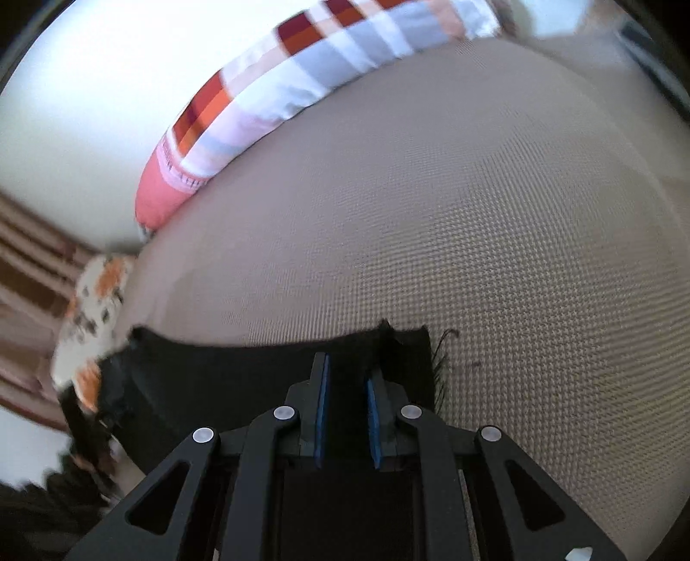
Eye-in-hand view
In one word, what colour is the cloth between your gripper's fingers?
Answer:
Black
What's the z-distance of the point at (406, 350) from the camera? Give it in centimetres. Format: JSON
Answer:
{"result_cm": 12.8}
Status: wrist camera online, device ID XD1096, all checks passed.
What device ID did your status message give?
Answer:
XD1096
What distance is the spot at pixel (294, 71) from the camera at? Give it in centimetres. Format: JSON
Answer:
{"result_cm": 26.1}
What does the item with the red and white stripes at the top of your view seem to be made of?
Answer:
Fabric
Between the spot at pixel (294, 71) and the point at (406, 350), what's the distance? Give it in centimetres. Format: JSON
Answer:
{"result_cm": 36.6}
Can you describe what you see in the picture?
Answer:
My gripper's two dark fingers are over a piece of black cloth on a greyish-beige woven surface, with a striped, pillow-like item and some floral fabric further back.
